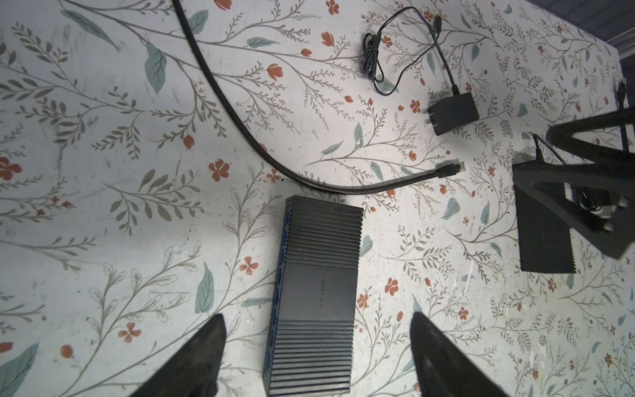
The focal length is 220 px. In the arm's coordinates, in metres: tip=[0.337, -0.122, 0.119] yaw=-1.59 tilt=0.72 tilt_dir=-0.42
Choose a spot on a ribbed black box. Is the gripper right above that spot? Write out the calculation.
Ribbed black box: pixel (309, 341)
Where the gripper would land: (280, 290)
Gap right in the picture ≈ 0.024 m
Gap up in the picture ≈ -0.038 m
Picture right, in the arm's axes = (cos(yaw), sin(yaw)) = (cos(-1.59), sin(-1.59)) = (-0.019, -1.000)
Picture up, in the arm's axes = (-sin(yaw), cos(yaw)) = (1.000, -0.019)
Move = gap right · picture right + gap up · picture up = 0.024 · (-0.019, -1.000) + (-0.038) · (1.000, -0.019) = (-0.038, -0.023) m
New position = tip + move = (0.337, -0.122) + (-0.038, -0.023) = (0.299, -0.145) m
Length of the move = √((-0.038)² + (-0.023)²) = 0.044 m
Lined up (within 0.02 m)? 0.044 ≥ 0.02, so no
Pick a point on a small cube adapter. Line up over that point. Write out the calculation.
Small cube adapter: pixel (453, 112)
Where the gripper would land: (280, 290)
Gap right in the picture ≈ 0.197 m
Gap up in the picture ≈ 0.172 m
Picture right, in the arm's axes = (cos(yaw), sin(yaw)) = (cos(-1.59), sin(-1.59)) = (-0.019, -1.000)
Picture up, in the arm's axes = (-sin(yaw), cos(yaw)) = (1.000, -0.019)
Move = gap right · picture right + gap up · picture up = 0.197 · (-0.019, -1.000) + 0.172 · (1.000, -0.019) = (0.168, -0.200) m
New position = tip + move = (0.337, -0.122) + (0.168, -0.200) = (0.505, -0.322) m
Length of the move = √(0.168² + (-0.200)²) = 0.261 m
Lined up to begin with (within 0.02 m)? 0.261 ≥ 0.02, so no
